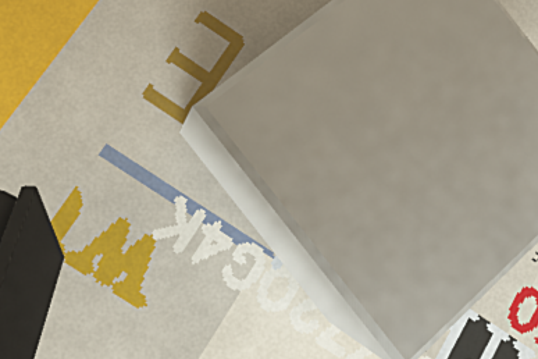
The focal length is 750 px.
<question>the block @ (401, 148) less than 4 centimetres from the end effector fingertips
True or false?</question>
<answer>true</answer>
